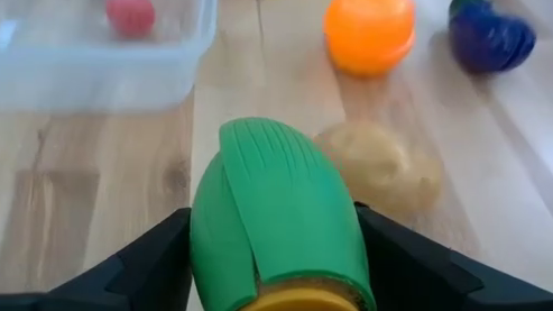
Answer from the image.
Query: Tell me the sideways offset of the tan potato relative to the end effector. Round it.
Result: Right by 5 centimetres
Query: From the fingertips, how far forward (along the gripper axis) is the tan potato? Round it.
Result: 4 centimetres
